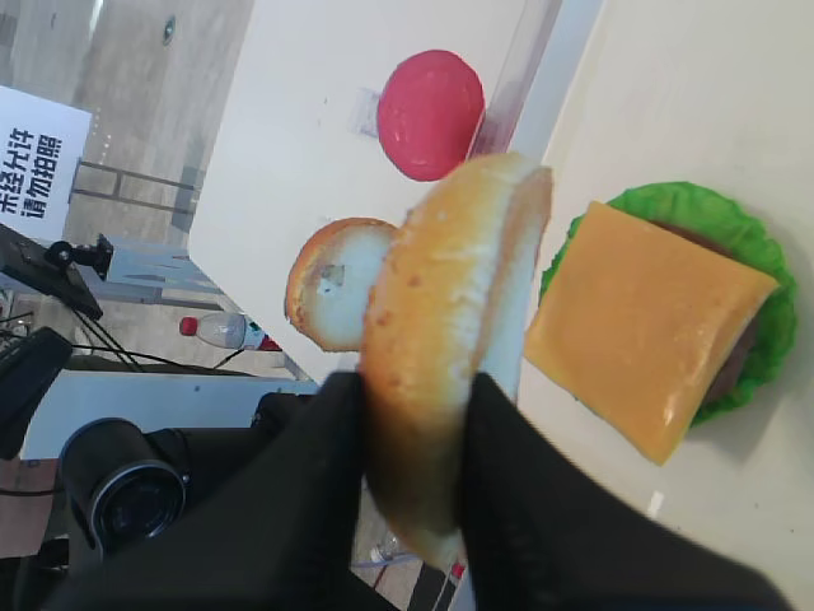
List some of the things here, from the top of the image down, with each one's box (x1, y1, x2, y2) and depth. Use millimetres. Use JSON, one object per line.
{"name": "white paper sign", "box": [0, 87, 92, 241], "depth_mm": 2484}
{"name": "green lettuce leaf", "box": [541, 182, 797, 425], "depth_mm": 285}
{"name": "yellow cheese slice", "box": [525, 202, 778, 465], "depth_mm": 269}
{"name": "plastic bottle", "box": [179, 312, 281, 351], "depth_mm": 1146}

